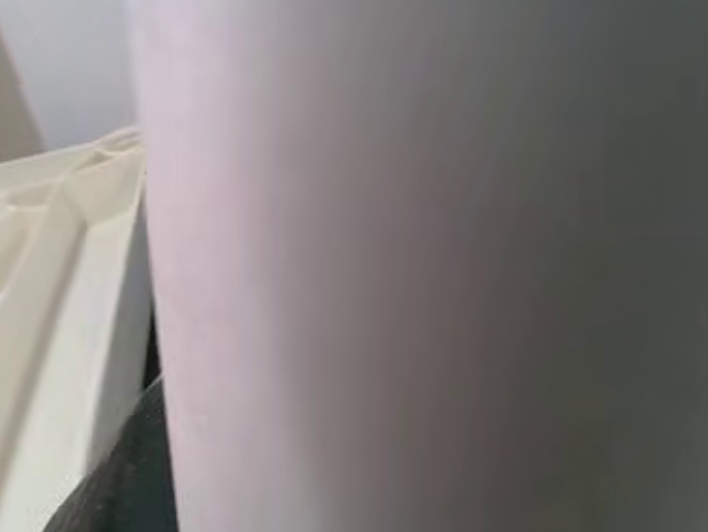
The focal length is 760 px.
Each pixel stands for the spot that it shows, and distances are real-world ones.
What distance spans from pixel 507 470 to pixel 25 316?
0.977ft

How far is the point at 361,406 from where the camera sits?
5.3cm

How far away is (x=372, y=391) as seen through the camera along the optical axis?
0.173ft

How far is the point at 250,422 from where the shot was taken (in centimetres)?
5.6

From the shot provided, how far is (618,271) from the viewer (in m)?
0.049

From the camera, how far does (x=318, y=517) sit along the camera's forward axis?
0.056 meters

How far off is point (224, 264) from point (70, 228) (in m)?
0.385

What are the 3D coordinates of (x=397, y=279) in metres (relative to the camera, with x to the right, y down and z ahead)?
(0.003, 0.001, 0.050)

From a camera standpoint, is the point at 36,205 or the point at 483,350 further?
the point at 36,205

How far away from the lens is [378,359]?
0.170ft

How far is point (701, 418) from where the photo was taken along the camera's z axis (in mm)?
54

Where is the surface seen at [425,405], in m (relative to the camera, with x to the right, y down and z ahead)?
(0.005, 0.010, 0.053)

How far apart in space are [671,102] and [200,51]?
3.0cm

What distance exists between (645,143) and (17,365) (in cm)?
27.2

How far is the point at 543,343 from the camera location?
2.00 inches

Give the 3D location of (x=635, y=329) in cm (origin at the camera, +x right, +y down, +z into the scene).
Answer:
(1.8, 0.4, 5.0)

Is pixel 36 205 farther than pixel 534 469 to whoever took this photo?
Yes

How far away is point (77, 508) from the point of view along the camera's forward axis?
0.064 metres

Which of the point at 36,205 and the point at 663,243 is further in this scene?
the point at 36,205
